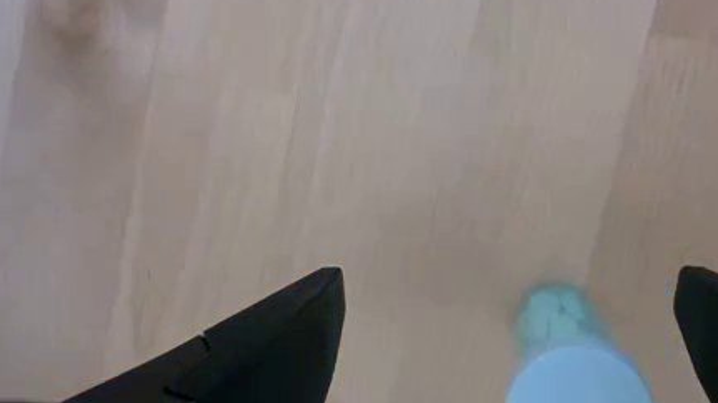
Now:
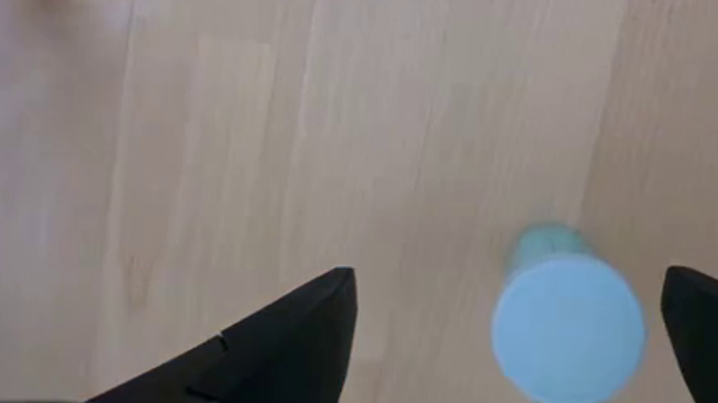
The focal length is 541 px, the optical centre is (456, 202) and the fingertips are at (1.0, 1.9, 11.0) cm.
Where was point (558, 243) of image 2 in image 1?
[567, 307]
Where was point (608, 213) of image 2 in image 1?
[616, 277]
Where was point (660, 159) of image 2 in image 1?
[667, 224]
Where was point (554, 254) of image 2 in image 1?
[562, 324]
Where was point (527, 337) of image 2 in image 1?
out of view
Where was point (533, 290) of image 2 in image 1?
[546, 374]
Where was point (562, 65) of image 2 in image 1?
[574, 127]
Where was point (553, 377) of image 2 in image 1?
out of view
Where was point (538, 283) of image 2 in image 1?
[551, 368]
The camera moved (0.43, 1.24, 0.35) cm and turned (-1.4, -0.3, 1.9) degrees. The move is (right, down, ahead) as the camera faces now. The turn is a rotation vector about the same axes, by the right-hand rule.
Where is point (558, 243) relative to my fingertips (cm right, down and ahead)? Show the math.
In image 1: (567, 307)
Lens distortion: small
With the camera's turn undone = (567, 307) rotated by (1.4, 0.3, -1.9) degrees = (573, 290)
Disparity in y = 290 − 243 = 47 px
Pixels from centre = 290 − 202 = 88 px
Depth = (focal length × move down − pixels from centre × move ahead) / disparity = (541 × 1.24 − 88 × 0.35) / 47 = (670.84 − 30.8) / 47 = 640.04 / 47 = 13.6 cm
Right of the camera = (x − centre x) × depth / focal length = (558 − 456) × 13.6 / 541 = 2.6 cm
Down from the camera = (y − centre y) × depth / focal length = (243 − 202) × 13.6 / 541 = 1.0 cm
Offset = (right, down, depth) − fingertips = (2.6, 1.0, 13.6) − (1.0, 1.9, 11.0) = (1.6, -0.9, 2.6) cm
Is that point where the fingertips would close? no
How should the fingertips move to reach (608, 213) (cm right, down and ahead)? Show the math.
In image 1: (616, 277)
Lens distortion: small
With the camera's turn undone = (616, 277) rotated by (1.4, 0.3, -1.9) degrees = (621, 258)
Disparity in y = 258 − 213 = 45 px
Pixels from centre = 258 − 202 = 56 px
Depth = (focal length × move down − pixels from centre × move ahead) / disparity = (541 × 1.24 − 56 × 0.35) / 45 = (670.84 − 19.6) / 45 = 651.24 / 45 = 14.5 cm
Right of the camera = (x − centre x) × depth / focal length = (608 − 456) × 14.5 / 541 = 4.1 cm
Down from the camera = (y − centre y) × depth / focal length = (213 − 202) × 14.5 / 541 = 0.3 cm
Offset = (right, down, depth) − fingertips = (4.1, 0.3, 14.5) − (1.0, 1.9, 11.0) = (3.1, -1.6, 3.5) cm
Is that point where the fingertips would close? no
